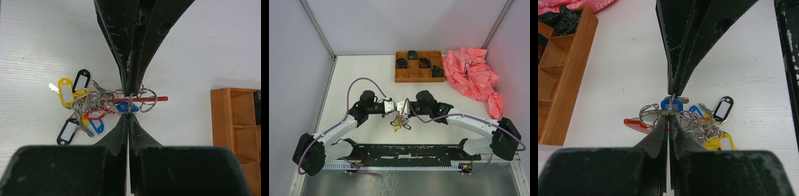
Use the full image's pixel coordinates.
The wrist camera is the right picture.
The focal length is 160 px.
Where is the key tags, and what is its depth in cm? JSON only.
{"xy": [722, 109], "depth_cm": 26.7}
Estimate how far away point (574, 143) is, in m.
0.330
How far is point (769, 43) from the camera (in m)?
0.290
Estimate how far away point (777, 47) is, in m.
0.284
